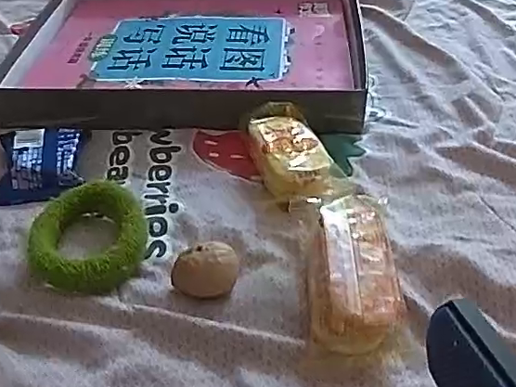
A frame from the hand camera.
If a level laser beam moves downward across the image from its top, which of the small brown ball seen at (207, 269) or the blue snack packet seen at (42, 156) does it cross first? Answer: the blue snack packet
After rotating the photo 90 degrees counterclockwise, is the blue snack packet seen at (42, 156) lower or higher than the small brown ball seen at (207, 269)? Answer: lower
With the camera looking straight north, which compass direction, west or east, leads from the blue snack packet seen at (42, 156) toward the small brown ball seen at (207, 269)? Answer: east
